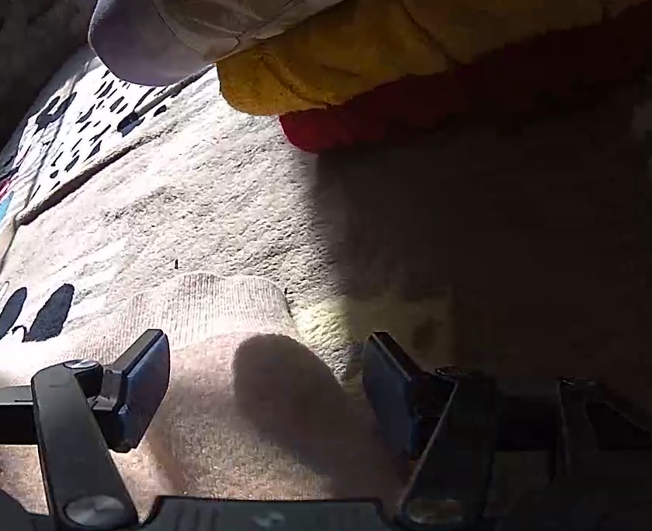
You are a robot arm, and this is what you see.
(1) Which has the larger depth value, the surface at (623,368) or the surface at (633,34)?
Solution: The surface at (633,34)
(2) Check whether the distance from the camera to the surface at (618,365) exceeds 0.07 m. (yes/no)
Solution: Yes
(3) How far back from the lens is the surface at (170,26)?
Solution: 0.189 m
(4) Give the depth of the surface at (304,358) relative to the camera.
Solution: 0.211 m
